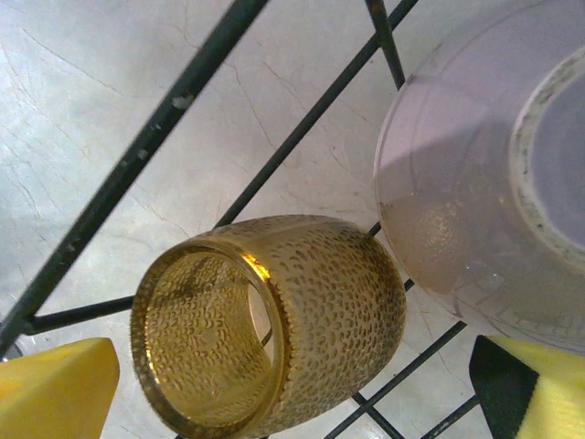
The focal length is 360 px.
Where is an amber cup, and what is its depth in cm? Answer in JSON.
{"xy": [274, 329], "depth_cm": 8.0}
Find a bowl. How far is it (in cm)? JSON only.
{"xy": [494, 183], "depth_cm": 7.7}
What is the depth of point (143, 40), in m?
0.20
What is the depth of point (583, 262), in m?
0.07
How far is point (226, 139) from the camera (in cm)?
19.1
